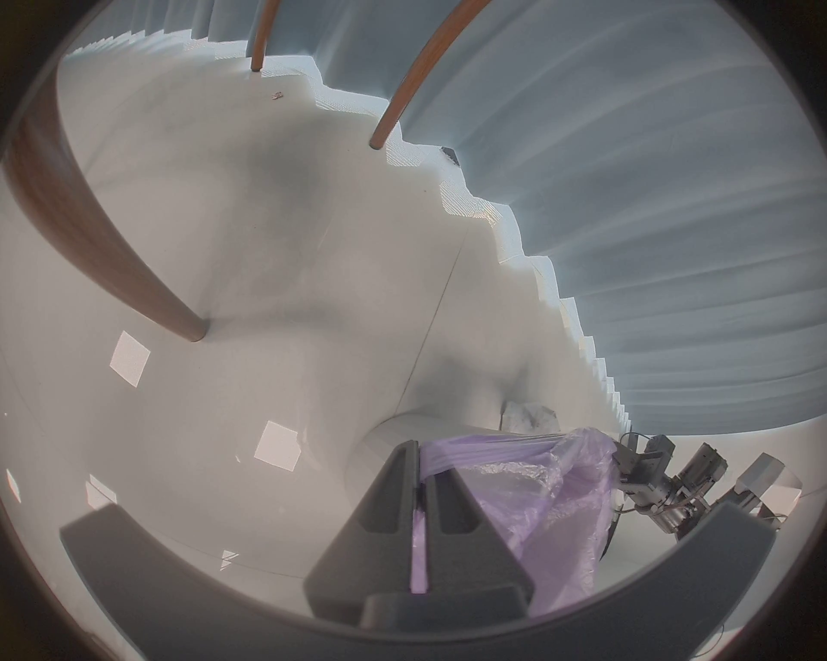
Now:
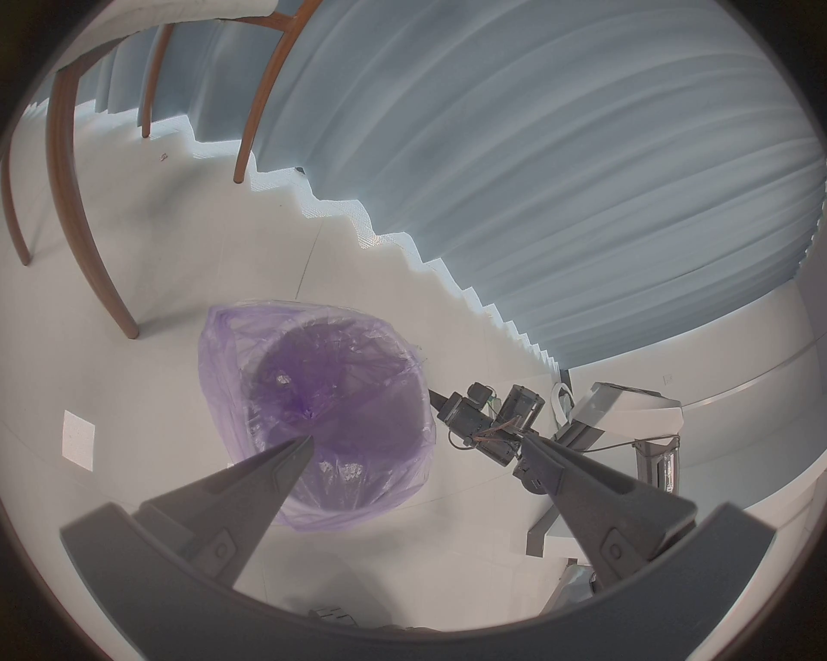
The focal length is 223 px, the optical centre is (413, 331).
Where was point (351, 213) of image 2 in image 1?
[497, 220]
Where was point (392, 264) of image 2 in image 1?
[529, 292]
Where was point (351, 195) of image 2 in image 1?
[507, 198]
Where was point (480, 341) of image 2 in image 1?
[582, 396]
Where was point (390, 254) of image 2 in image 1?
[526, 278]
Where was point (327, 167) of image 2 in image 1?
[495, 158]
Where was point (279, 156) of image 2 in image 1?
[435, 127]
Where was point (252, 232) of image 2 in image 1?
[388, 218]
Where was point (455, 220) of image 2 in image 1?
[613, 262]
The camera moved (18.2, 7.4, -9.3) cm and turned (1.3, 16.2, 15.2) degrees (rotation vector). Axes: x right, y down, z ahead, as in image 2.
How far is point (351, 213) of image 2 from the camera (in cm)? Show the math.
Match in image 1: (497, 220)
Lens distortion: too large to triangulate
Estimated depth ~ 64.5 cm
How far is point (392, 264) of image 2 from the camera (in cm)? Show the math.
Match in image 1: (529, 292)
Lens distortion: too large to triangulate
Estimated depth ~ 72.4 cm
